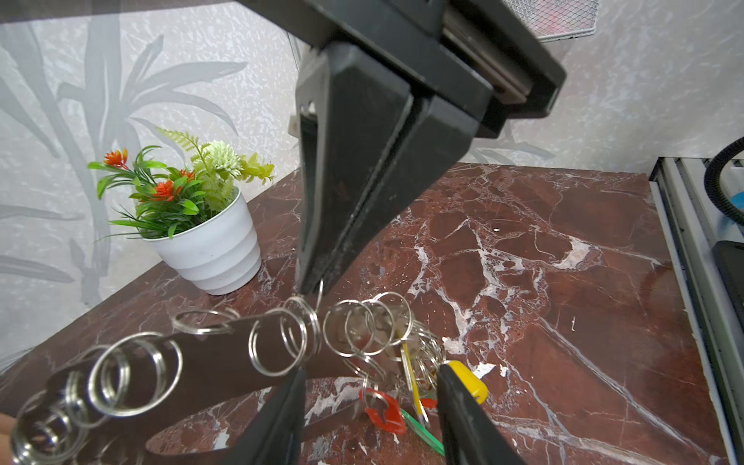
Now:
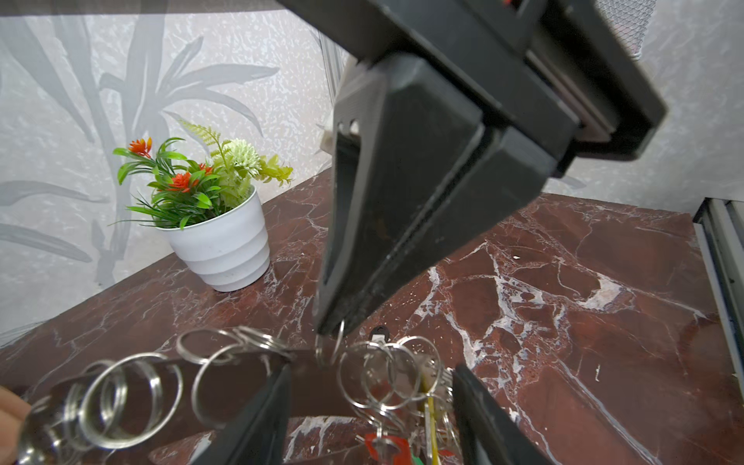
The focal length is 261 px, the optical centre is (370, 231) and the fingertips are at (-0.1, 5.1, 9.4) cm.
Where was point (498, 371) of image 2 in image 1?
[488, 334]
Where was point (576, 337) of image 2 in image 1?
[553, 295]
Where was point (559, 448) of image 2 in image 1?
[544, 392]
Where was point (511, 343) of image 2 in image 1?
[497, 308]
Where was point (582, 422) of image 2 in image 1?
[562, 367]
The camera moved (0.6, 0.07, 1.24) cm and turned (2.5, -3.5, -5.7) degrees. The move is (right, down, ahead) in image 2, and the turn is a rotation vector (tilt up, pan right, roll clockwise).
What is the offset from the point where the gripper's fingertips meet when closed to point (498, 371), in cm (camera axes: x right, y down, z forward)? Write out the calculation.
Same point in image 1: (488, 334)
Lens distortion: small
Corrected for the turn = (488, 334) rotated by (-2.5, 3.5, 5.7) degrees = (498, 363)
Shift in y = 363 - 371 = -8 px, too small to triangulate
Depth ≈ 24.0 cm
Right of the camera ≈ 11.8 cm
Down from the camera ≈ 12.0 cm
Offset = (right, down, depth) - fingertips = (11.8, 12.0, 24.0) - (-0.1, 5.1, 9.4) = (11.9, 6.9, 14.6) cm
Between the fingers? no
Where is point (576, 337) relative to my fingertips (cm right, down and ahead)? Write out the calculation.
Same point in image 1: (553, 295)
Lens distortion: small
Corrected for the turn = (553, 295) rotated by (-2.5, 3.5, 5.7) degrees = (572, 330)
Shift in y = 330 - 337 = -7 px, too small to triangulate
Depth ≈ 25.4 cm
Right of the camera ≈ 20.0 cm
Down from the camera ≈ 9.6 cm
Offset = (right, down, depth) - fingertips = (20.0, 9.6, 25.4) - (-0.1, 5.1, 9.4) = (20.1, 4.5, 16.0) cm
Between the fingers? no
